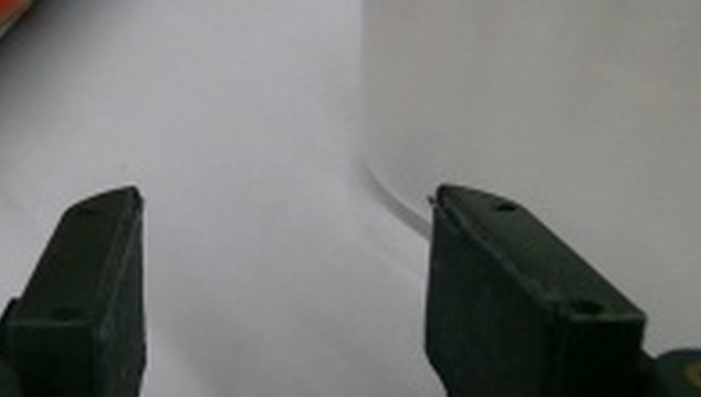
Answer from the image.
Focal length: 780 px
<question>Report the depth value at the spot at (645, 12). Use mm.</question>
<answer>107 millimeters or so.</answer>
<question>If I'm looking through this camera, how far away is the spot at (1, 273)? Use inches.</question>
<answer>That's 5.9 inches.</answer>
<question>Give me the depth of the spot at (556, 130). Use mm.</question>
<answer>Around 127 millimeters.</answer>
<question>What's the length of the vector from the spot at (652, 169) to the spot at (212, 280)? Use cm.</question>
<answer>That's roughly 8.1 centimeters.</answer>
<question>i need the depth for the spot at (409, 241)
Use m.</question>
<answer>Around 0.165 meters.</answer>
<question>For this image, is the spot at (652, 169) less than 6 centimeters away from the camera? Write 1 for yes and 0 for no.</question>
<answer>0</answer>
